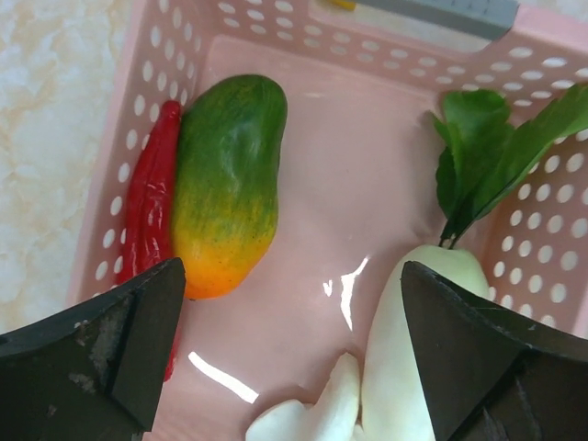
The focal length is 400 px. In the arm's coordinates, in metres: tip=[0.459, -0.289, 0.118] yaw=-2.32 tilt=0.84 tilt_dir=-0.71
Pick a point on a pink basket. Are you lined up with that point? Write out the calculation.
Pink basket: at (362, 77)
Going straight down, the gripper lands at: (295, 248)
Gap right in the picture: about 0.039 m
Gap up in the picture: about 0.100 m
Picture right, in the arm's axes = (cos(yaw), sin(yaw)) = (cos(-2.32), sin(-2.32)) = (-0.681, -0.732)
Picture up, in the arm's axes = (-sin(yaw), cos(yaw)) = (0.732, -0.681)
Move = gap right * picture right + gap up * picture up = 0.039 * (-0.681, -0.732) + 0.100 * (0.732, -0.681) = (0.047, -0.097) m
Goal = tip + move = (0.459, -0.289) + (0.047, -0.097) = (0.506, -0.386) m
Length of the move = sqrt(0.047^2 + (-0.097)^2) = 0.108 m
Lined up (within 0.02 m)? 0.108 >= 0.02, so no
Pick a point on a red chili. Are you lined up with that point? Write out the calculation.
Red chili: at (146, 248)
Going straight down, the gripper lands at: (295, 248)
Gap right in the picture: about -0.066 m
Gap up in the picture: about 0.005 m
Picture right, in the arm's axes = (cos(yaw), sin(yaw)) = (cos(-2.32), sin(-2.32)) = (-0.681, -0.732)
Picture up, in the arm's axes = (-sin(yaw), cos(yaw)) = (0.732, -0.681)
Move = gap right * picture right + gap up * picture up = -0.066 * (-0.681, -0.732) + 0.005 * (0.732, -0.681) = (0.049, 0.045) m
Goal = tip + move = (0.459, -0.289) + (0.049, 0.045) = (0.508, -0.244) m
Length of the move = sqrt(0.049^2 + 0.045^2) = 0.067 m
Lined up (within 0.02 m)? 0.067 >= 0.02, so no
